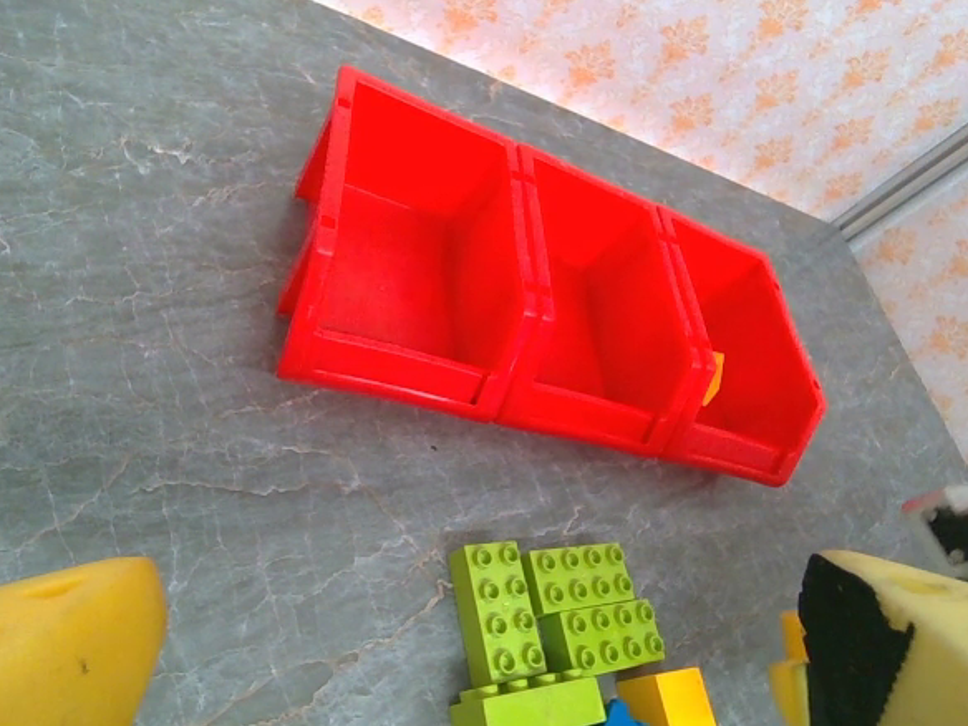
sideways + vertical offset from gripper axis to the orange-yellow brick at (670, 701)
(in centimetres)
Answer:
9.6 centimeters right; 22.6 centimeters down
How much further along its pointing direction must the tool tip go to reach the level of the orange-yellow brick at (670, 701) in centimetres?
Answer:
14.4 centimeters
